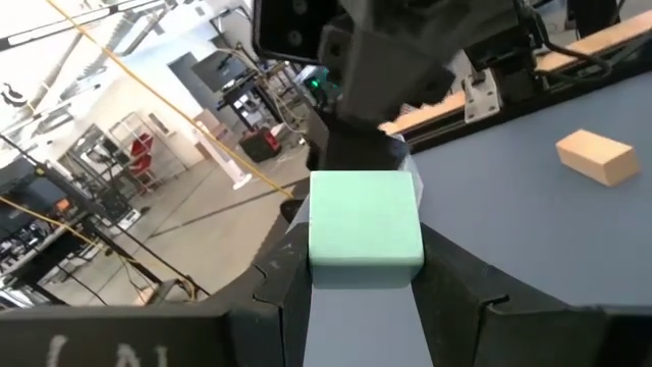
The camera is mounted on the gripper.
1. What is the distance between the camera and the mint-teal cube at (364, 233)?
Roughly 9 cm.
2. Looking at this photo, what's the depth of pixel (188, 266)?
Around 307 cm.
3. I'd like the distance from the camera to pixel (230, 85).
It's 412 cm away.
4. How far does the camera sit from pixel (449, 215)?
40 cm.
